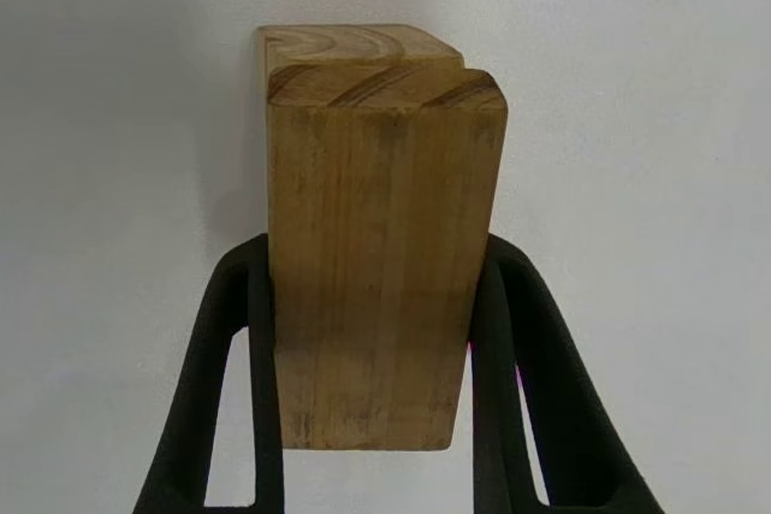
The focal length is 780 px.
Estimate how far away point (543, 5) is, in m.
0.17
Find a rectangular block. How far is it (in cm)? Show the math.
Position in the image: (375, 219)
Edge pixels: (268, 239), (487, 236)
Apparent span = √((487 − 268)² + (239 − 236)²) = 219 px
Actual span ≈ 3.3 cm
Distance from the camera = focal length × actual span ÷ apparent span = 780 × 3.3 ÷ 219 = 11.8 cm
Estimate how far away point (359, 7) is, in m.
0.17
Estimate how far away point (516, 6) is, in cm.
17.3
